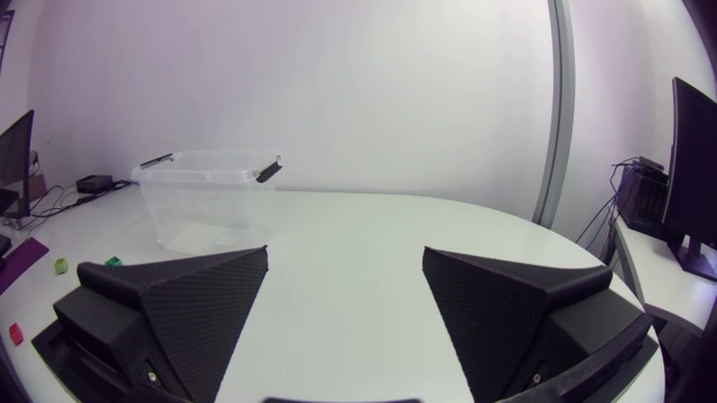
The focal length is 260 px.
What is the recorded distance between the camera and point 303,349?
0.258 meters

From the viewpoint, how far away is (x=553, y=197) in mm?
537

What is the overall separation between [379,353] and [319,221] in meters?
0.380

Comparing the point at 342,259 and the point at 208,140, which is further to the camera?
the point at 208,140

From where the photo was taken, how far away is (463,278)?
0.237 ft

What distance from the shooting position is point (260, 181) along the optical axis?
0.382 m

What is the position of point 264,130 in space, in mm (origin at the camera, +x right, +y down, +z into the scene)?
(-263, -184, 761)

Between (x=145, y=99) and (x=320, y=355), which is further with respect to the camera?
(x=145, y=99)

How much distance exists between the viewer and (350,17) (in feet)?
2.080

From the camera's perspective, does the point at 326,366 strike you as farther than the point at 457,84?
No

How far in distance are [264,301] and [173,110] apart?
0.793 m

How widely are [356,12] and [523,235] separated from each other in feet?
2.519

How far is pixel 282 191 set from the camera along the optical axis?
2.598 feet

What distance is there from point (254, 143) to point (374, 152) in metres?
0.384

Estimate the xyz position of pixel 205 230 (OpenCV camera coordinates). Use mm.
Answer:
(-252, 73, 396)

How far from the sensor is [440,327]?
29.0 cm

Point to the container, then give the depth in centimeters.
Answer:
(214, 195), 36.2 centimeters

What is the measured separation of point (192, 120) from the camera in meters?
0.750
